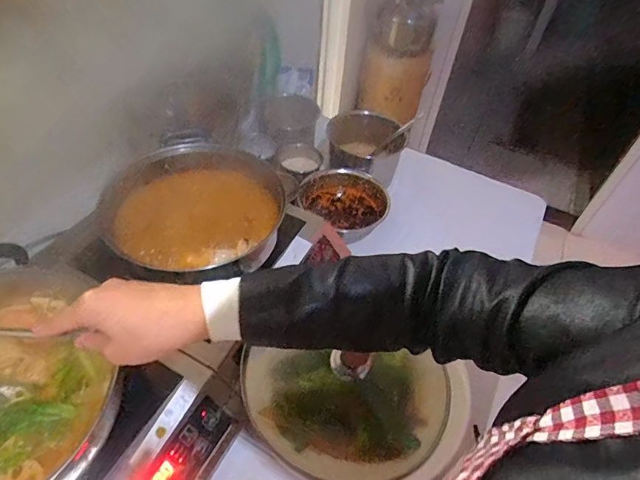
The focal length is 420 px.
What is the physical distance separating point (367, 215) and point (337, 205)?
0.220ft

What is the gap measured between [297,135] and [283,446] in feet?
2.398

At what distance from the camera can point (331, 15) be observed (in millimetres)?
1878

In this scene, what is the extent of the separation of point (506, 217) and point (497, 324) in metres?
0.988

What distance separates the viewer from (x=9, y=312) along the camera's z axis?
541mm

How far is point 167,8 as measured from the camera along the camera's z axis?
3.234ft

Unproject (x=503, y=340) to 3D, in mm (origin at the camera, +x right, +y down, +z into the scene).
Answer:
(136, 75, 314)

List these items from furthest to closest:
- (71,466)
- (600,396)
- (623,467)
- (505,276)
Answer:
(71,466) → (505,276) → (600,396) → (623,467)

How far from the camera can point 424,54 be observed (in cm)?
205.7

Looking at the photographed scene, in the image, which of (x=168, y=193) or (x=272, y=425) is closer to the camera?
(x=272, y=425)

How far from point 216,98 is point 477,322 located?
2.950ft

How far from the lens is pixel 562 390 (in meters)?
0.279

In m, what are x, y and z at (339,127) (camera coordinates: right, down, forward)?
(0.049, -0.288, 1.077)

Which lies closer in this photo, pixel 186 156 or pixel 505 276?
pixel 505 276

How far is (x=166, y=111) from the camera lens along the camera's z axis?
1043 millimetres

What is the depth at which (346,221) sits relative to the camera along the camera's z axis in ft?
2.967

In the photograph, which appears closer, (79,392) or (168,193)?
(79,392)

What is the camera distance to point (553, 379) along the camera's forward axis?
28.7 centimetres

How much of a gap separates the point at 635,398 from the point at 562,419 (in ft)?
0.147

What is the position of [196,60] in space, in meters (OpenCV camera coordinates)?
(-0.293, -0.427, 1.003)

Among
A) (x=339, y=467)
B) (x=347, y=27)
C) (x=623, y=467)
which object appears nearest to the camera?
(x=623, y=467)

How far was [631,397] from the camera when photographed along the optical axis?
0.217 m

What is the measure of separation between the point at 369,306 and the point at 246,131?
2.582ft
